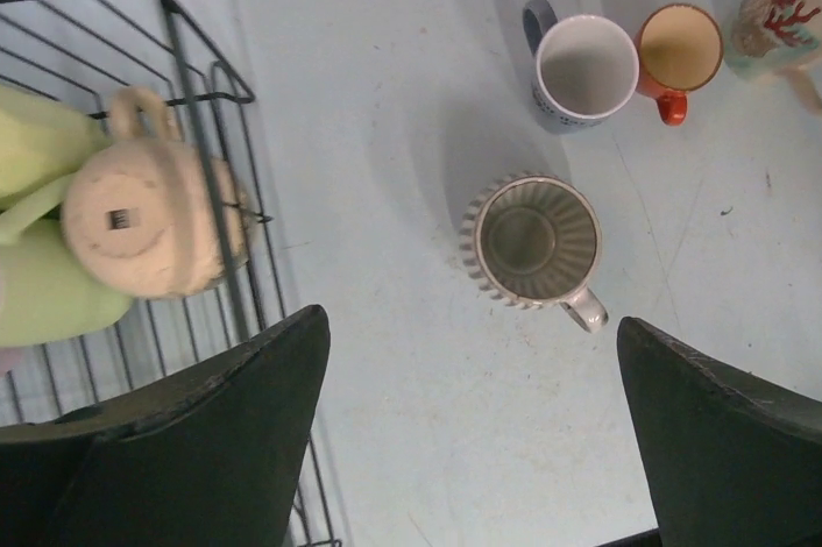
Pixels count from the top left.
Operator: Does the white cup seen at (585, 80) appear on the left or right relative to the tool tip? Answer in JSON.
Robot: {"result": "right"}
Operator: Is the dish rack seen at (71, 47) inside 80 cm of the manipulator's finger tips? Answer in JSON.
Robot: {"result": true}
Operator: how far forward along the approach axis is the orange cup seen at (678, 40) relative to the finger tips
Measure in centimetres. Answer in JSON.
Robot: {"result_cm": 30.4}
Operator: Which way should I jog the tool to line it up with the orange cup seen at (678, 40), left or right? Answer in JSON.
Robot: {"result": "right"}
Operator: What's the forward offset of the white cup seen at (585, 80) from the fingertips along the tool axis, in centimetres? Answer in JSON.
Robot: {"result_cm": 26.6}
